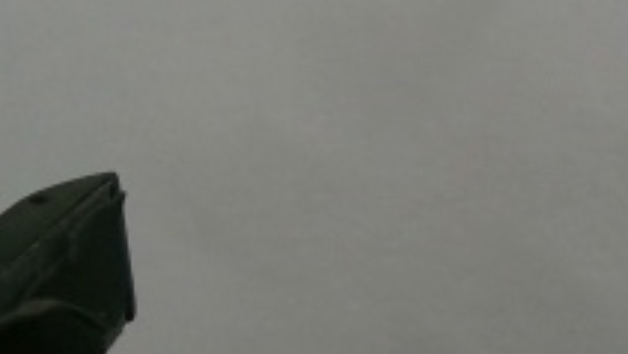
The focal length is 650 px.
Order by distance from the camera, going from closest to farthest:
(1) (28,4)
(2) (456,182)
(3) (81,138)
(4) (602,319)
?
1. (4) (602,319)
2. (2) (456,182)
3. (3) (81,138)
4. (1) (28,4)

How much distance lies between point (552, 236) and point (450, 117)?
47 millimetres

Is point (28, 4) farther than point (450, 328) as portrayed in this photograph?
Yes

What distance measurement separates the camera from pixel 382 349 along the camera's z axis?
171mm

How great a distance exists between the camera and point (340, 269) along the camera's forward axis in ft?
0.59

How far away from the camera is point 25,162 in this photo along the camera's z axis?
0.21m

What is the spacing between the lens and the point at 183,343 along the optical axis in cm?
17.9

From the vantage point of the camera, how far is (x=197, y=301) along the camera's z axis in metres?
0.18

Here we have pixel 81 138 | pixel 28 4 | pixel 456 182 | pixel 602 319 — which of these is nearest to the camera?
pixel 602 319

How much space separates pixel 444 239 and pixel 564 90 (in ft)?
0.20

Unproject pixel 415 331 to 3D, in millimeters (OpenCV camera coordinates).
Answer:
(27, 41, 171)

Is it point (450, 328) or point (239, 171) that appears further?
point (239, 171)

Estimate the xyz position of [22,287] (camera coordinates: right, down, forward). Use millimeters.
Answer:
(-30, 12, 72)

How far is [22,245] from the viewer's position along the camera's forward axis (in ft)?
0.24

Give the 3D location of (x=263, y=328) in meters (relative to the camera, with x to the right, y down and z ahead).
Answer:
(-0.013, 0.041, 0.177)

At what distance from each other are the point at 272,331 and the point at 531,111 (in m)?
0.10

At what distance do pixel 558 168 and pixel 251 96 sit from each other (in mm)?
97

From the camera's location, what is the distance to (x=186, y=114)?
0.685 feet

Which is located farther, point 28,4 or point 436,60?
point 28,4

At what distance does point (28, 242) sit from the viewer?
0.246 ft

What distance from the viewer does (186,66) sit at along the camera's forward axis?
8.51 inches

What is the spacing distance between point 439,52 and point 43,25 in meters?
0.14

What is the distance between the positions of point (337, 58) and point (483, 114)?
5.1 centimetres
